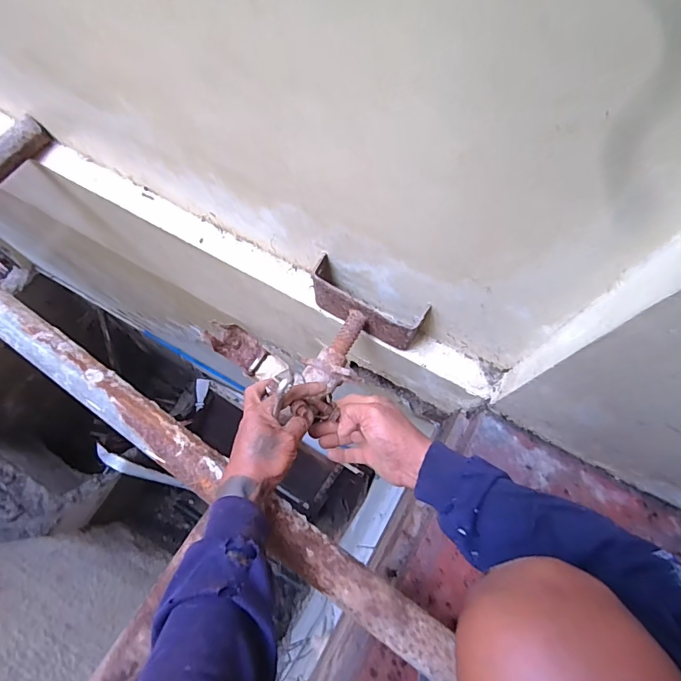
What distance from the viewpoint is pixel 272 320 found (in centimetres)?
87.7

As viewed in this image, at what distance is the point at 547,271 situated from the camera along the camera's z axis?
40.4 centimetres

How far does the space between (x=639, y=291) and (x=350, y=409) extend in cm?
28.2

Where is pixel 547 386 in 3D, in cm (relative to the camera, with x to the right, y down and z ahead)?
(22.8, 5.0, 47.9)

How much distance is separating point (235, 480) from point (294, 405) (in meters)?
0.111

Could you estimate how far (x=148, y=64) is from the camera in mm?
450

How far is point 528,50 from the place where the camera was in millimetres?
250

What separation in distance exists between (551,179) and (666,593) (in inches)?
12.13

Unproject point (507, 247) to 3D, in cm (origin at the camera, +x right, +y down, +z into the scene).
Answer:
(15.4, -8.6, 40.2)

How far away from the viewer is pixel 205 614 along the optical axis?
319 mm

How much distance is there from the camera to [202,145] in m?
0.523

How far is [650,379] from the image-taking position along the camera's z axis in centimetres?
37.3

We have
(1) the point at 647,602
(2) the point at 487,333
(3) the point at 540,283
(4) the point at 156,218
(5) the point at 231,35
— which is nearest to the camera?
(1) the point at 647,602

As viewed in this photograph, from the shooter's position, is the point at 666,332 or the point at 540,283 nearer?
the point at 666,332

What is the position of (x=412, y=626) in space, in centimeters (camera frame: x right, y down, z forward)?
(7.1, 28.5, 43.4)

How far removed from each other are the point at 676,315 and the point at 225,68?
0.412 meters

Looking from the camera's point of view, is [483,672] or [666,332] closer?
[483,672]

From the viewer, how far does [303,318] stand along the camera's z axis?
2.453 feet

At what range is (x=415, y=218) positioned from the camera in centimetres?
43.2

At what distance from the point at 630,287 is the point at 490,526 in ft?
0.805

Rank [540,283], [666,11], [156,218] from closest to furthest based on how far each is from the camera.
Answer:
[666,11] < [540,283] < [156,218]

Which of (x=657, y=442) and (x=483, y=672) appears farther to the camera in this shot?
(x=657, y=442)

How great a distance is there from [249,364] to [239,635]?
0.336 metres
